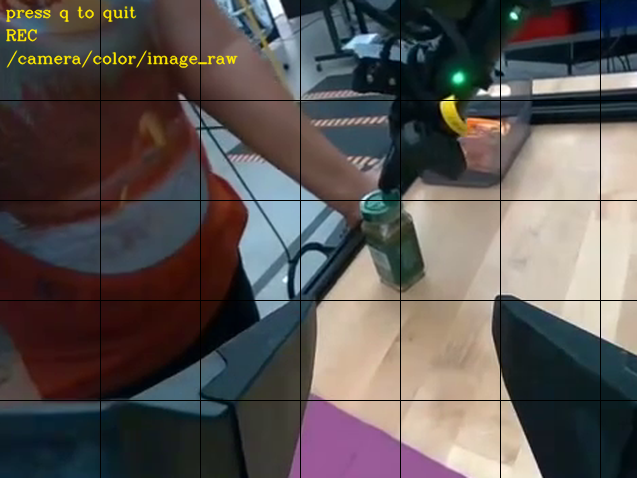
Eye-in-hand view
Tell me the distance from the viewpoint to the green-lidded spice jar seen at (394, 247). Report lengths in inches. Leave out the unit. 18.6
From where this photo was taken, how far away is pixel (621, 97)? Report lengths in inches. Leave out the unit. 24.4
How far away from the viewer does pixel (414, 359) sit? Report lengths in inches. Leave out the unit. 16.2
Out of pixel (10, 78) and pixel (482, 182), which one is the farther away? pixel (482, 182)
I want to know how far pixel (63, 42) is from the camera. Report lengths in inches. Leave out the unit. 15.2
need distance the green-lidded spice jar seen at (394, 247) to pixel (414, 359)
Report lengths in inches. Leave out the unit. 4.8
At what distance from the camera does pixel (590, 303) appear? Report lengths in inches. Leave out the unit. 15.2
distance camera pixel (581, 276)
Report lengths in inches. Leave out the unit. 16.3
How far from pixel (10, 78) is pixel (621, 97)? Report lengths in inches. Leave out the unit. 29.3
